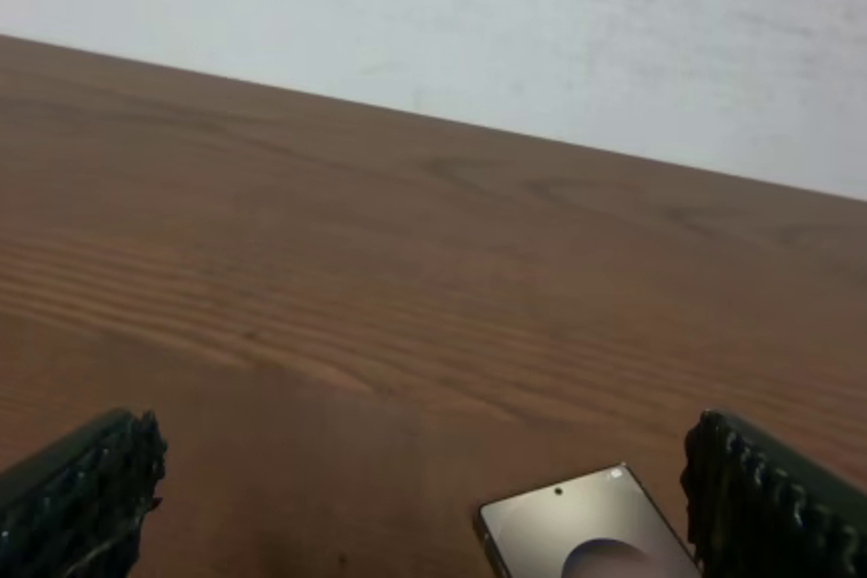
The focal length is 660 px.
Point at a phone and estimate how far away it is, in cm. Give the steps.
Position in the image: (584, 528)
Edge pixels: (475, 520), (664, 520)
Size in the image = 664 - 475 = 189 px
True size: about 8.0 cm
Distance = focal length * true size / size in the image = 660 * 8.0 / 189 = 27.9 cm
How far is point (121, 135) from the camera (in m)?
0.490
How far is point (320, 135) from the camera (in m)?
0.544
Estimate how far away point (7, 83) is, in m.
0.534
